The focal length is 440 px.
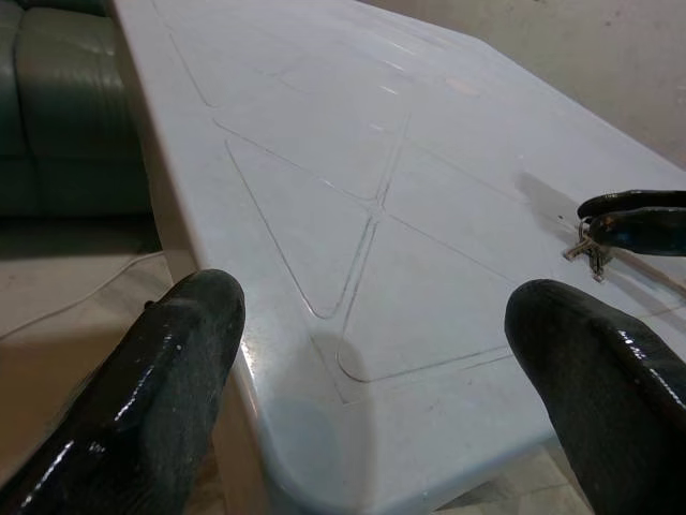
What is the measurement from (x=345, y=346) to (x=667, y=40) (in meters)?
1.013

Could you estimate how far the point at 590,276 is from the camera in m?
0.275

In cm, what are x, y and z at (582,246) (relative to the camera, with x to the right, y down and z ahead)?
(16.2, -0.9, 29.5)

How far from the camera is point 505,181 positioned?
0.349m

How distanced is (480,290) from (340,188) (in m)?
0.097

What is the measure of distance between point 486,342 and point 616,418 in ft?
0.414

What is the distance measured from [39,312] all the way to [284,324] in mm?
919

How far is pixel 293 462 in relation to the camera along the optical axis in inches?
4.84

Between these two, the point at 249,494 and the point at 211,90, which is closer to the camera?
the point at 249,494

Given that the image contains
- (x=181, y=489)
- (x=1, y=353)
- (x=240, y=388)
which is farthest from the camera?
(x=1, y=353)

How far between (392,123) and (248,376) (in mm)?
282

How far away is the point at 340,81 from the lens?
1.342ft

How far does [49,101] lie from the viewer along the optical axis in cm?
80.2

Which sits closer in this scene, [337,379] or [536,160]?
[337,379]

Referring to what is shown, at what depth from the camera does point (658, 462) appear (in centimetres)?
6.0

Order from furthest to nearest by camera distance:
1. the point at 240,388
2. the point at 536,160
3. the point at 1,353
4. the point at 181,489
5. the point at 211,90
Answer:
the point at 1,353 > the point at 536,160 > the point at 211,90 > the point at 240,388 > the point at 181,489

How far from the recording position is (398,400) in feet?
0.499

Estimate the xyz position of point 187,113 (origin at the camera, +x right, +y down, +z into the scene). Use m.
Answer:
(-0.096, -0.088, 0.262)

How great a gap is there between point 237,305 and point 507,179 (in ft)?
1.017

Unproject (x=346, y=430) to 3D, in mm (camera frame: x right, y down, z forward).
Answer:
(0, 54, 136)

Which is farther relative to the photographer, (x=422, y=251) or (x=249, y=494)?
(x=422, y=251)

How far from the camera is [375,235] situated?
227 mm

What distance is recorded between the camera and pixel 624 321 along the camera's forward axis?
0.075 m
